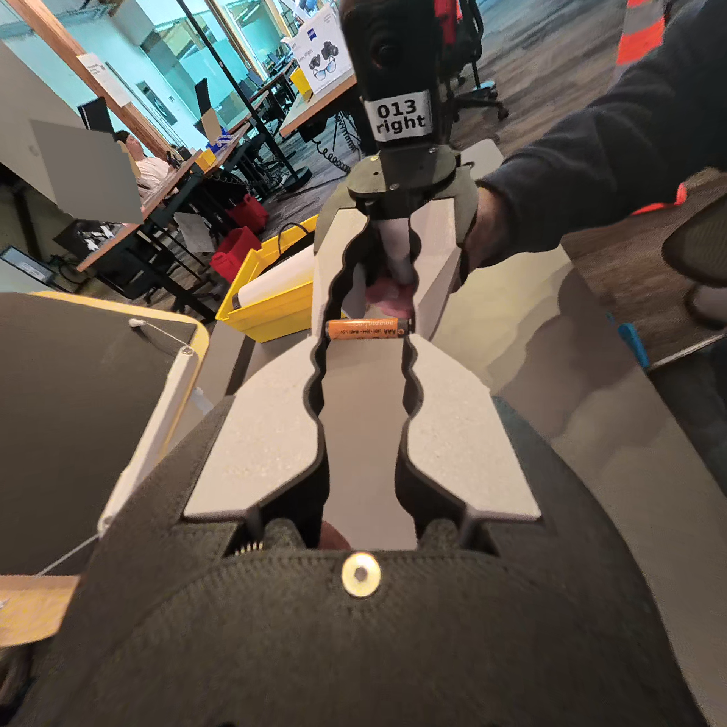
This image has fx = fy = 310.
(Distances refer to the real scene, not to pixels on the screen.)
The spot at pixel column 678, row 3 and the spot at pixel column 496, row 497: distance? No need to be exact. Just about 2.16 m.
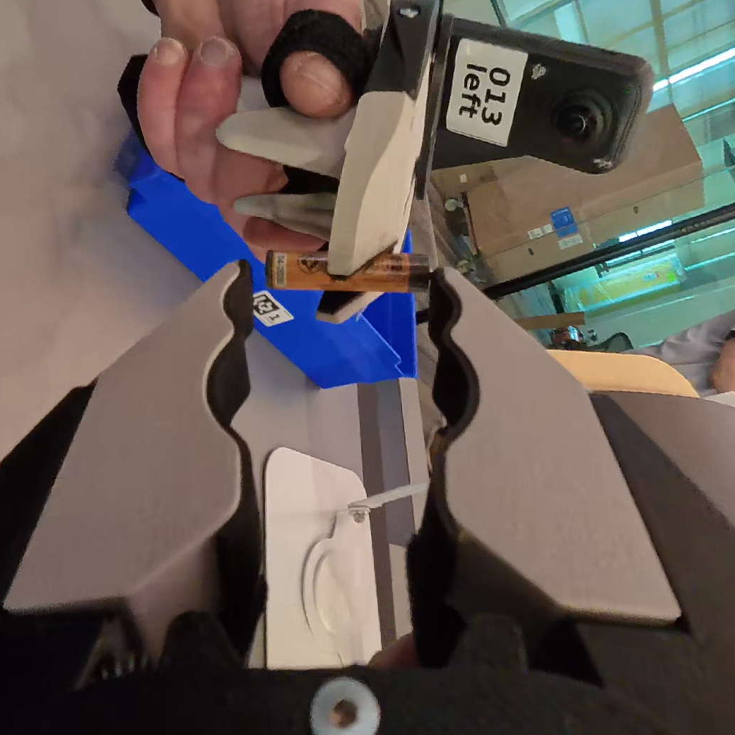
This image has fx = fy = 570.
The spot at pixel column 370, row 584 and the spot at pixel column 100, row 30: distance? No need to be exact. Just about 0.54 m.
